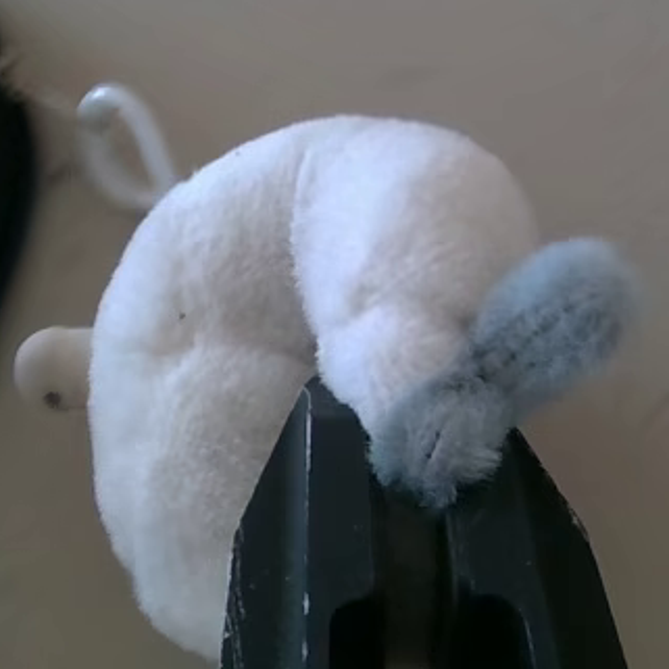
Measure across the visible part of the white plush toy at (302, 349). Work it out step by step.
Real size ~ 7.8 cm
Edge pixels: (94, 493), (523, 198)
Size in the image = sqrt((523 - 94)**2 + (493 - 198)**2) = 521 px
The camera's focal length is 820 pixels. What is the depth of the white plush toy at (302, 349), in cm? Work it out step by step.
Distance = focal length * real size / size in the image = 820 * 7.8 / 521 = 12.3 cm
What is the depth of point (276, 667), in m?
0.07
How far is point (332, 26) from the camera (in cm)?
18.7
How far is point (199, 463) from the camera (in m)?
0.11
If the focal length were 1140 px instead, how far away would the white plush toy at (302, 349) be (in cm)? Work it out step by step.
Distance = focal length * real size / size in the image = 1140 * 7.8 / 521 = 17.1 cm
